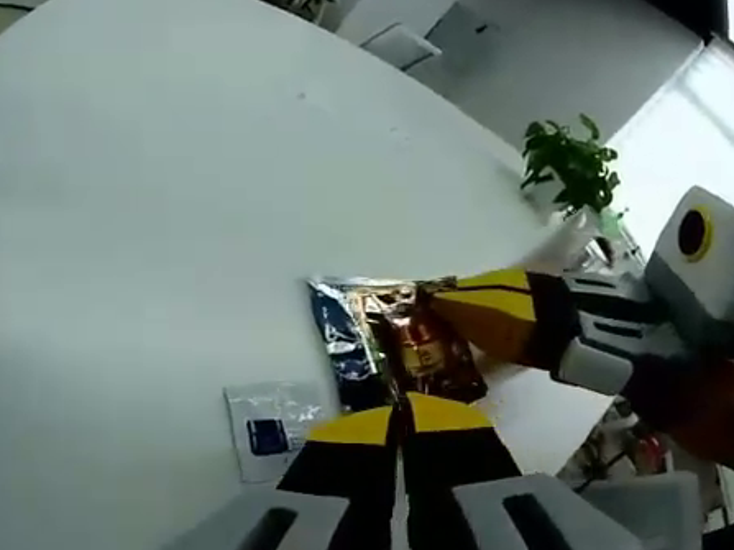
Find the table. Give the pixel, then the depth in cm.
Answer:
(117, 224), 20.0 cm

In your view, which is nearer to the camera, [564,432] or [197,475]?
[197,475]

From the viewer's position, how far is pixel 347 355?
25.8cm

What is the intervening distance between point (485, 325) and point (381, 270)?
21.0cm

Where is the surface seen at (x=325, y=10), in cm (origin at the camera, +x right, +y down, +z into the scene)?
(-41.5, -236.5, 246.0)

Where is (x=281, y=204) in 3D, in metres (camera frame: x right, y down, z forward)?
(-0.082, -0.066, 0.319)

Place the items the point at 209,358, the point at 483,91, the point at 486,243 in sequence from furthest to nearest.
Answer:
1. the point at 483,91
2. the point at 486,243
3. the point at 209,358

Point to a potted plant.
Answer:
(572, 166)

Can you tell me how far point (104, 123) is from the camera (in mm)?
229

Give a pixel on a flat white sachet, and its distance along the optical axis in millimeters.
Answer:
[273, 429], 194 millimeters

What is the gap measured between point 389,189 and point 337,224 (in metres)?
0.145

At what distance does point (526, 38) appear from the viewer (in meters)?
2.363

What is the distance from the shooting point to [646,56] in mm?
1613

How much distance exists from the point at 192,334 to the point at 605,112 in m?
2.885

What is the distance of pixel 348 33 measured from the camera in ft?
7.744

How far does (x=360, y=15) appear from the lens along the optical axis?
223.3 cm

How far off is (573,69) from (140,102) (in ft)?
9.980

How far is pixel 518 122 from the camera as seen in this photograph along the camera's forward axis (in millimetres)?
2524

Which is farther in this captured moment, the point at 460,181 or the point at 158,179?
the point at 460,181

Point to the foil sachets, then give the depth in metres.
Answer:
[396, 339], 0.146 metres

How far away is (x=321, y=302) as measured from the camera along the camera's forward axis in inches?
10.81
